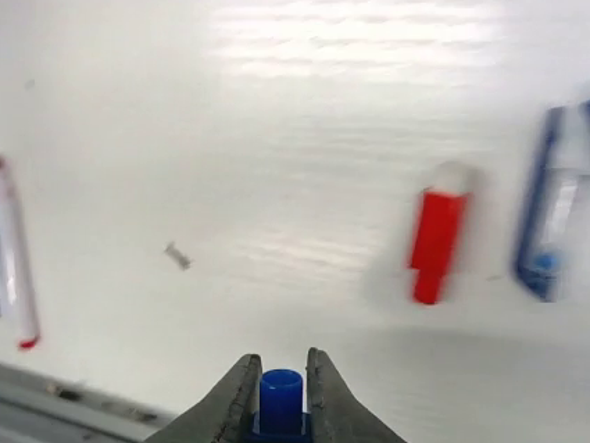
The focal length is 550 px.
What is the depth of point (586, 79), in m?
0.14
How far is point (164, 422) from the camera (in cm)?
24.6
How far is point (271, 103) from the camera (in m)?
0.17
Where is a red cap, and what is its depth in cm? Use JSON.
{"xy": [436, 243], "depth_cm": 15.3}
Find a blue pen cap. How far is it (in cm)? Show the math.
Pixel: (278, 400)
Edges: (280, 433), (282, 369)
Size in pixels = √((282 − 280)² + (433 − 369)²) = 64 px
Actual size ≈ 1.3 cm
Distance from the camera = focal length × actual size ÷ size in pixels = 550 × 1.3 ÷ 64 = 11.2 cm
